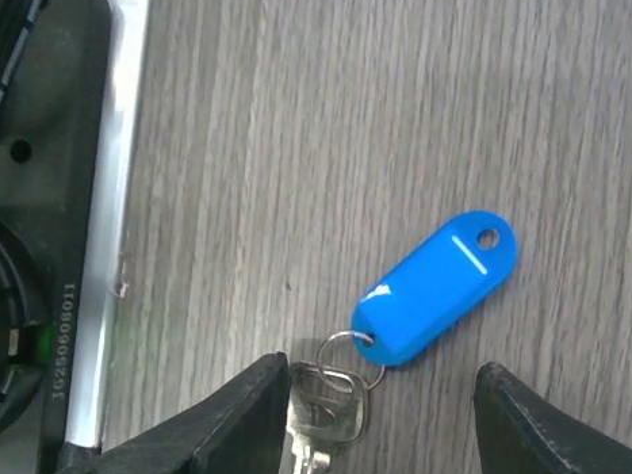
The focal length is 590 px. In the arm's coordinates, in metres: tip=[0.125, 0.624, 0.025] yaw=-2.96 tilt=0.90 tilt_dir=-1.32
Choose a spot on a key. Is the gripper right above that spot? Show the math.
Key: pixel (320, 415)
Spot straight below the gripper: (381, 371)
Gap right in the image ~ -0.016 m
Gap up in the image ~ -0.012 m
Image right, in the arm's axes = (cos(yaw), sin(yaw)) = (cos(-2.96), sin(-2.96)) = (-0.984, -0.181)
Image up, in the arm's axes = (-sin(yaw), cos(yaw)) = (0.181, -0.984)
Move = gap right * image right + gap up * image up = -0.016 * (-0.984, -0.181) + (-0.012) * (0.181, -0.984) = (0.014, 0.015) m
Target = tip + move = (0.125, 0.624) + (0.014, 0.015) = (0.139, 0.639) m
Distance to move = sqrt(0.014**2 + 0.015**2) = 0.021 m
Lined up (within 0.02 m)? 0.021 >= 0.02, so no
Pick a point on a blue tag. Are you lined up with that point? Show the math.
Blue tag: pixel (436, 290)
Spot straight below the gripper: (381, 371)
Gap right in the image ~ 0.015 m
Gap up in the image ~ 0.021 m
Image right, in the arm's axes = (cos(yaw), sin(yaw)) = (cos(-2.96), sin(-2.96)) = (-0.984, -0.181)
Image up, in the arm's axes = (-sin(yaw), cos(yaw)) = (0.181, -0.984)
Move = gap right * image right + gap up * image up = 0.015 * (-0.984, -0.181) + 0.021 * (0.181, -0.984) = (-0.011, -0.023) m
Target = tip + move = (0.125, 0.624) + (-0.011, -0.023) = (0.114, 0.601) m
Distance to move = sqrt((-0.011)**2 + (-0.023)**2) = 0.025 m
Lined up (within 0.02 m)? 0.025 >= 0.02, so no
